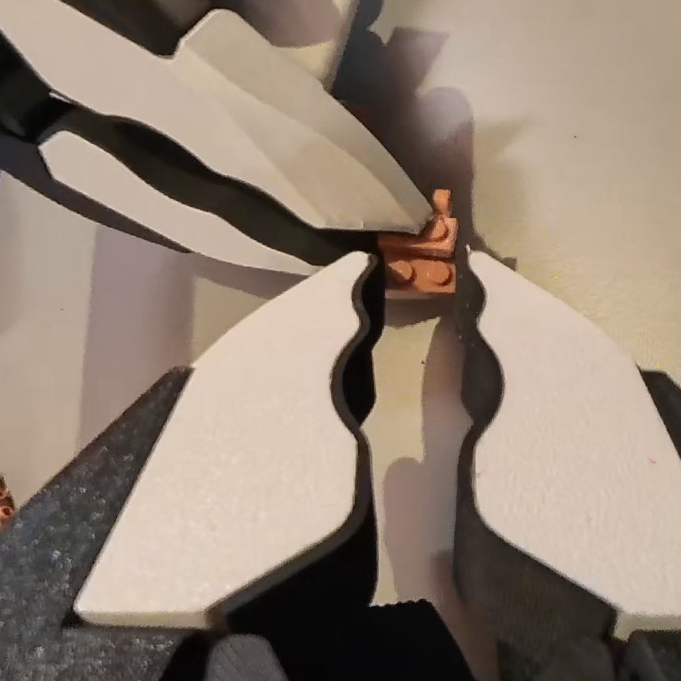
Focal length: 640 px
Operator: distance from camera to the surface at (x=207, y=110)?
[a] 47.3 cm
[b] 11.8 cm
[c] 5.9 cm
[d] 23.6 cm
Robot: [b]
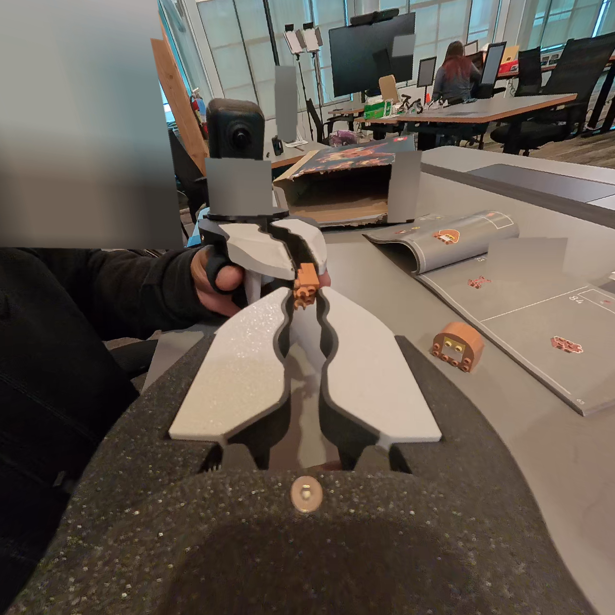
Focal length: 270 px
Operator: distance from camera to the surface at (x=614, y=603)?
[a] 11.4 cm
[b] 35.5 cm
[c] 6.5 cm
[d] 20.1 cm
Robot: [a]
